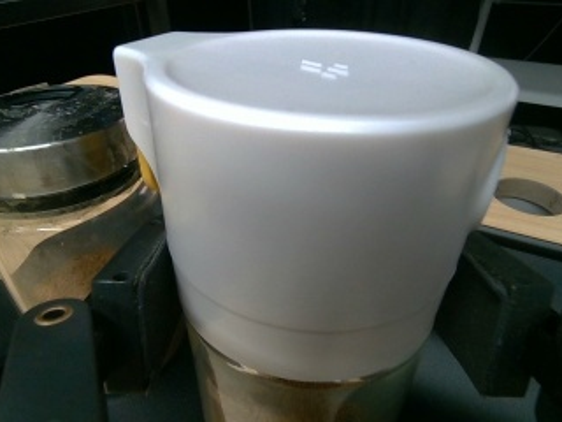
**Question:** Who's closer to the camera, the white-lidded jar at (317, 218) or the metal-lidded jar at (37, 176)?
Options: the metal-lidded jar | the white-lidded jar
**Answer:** the white-lidded jar

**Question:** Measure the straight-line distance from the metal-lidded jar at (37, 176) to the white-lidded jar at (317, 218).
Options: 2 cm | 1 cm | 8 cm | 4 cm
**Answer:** 8 cm

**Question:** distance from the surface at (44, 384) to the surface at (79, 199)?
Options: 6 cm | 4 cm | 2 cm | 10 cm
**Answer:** 6 cm

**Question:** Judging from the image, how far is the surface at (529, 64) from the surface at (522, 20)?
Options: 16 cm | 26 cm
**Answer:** 16 cm

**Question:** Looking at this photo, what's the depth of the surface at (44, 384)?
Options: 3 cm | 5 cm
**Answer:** 5 cm

